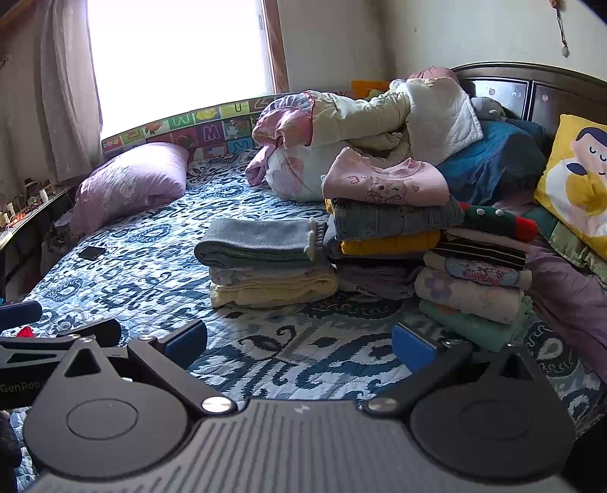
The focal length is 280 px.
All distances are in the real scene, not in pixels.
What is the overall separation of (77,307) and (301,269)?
2.253 ft

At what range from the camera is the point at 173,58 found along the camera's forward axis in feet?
4.40

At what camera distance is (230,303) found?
60.5cm

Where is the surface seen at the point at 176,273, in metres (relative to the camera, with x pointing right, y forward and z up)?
(-0.341, 0.726, -0.047)

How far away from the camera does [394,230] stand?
43.0 centimetres

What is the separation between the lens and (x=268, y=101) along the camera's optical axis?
155.5 cm

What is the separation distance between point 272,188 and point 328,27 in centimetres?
128.8

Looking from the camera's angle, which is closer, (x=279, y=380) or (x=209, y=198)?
(x=279, y=380)

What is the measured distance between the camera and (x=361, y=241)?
1.499 ft

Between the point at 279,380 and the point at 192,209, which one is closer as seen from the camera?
the point at 279,380

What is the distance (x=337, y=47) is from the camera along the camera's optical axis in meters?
1.48

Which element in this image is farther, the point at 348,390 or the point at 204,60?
the point at 204,60

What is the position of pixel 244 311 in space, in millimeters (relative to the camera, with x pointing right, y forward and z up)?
(-118, 582, -116)

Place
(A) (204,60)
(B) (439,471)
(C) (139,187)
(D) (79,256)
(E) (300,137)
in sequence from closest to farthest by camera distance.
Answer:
(B) (439,471) < (E) (300,137) < (D) (79,256) < (C) (139,187) < (A) (204,60)

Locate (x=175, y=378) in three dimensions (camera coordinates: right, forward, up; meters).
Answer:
(-0.033, 0.065, -0.032)

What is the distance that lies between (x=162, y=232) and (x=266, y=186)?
0.52 metres

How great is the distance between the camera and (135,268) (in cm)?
78.0

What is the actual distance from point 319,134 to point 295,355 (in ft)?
2.02

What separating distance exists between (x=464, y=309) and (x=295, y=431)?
475 millimetres

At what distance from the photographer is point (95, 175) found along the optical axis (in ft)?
3.91

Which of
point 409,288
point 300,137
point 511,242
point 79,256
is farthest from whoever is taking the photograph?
point 79,256

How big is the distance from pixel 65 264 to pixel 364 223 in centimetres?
120.2

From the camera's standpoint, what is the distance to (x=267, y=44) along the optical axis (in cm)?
141.8
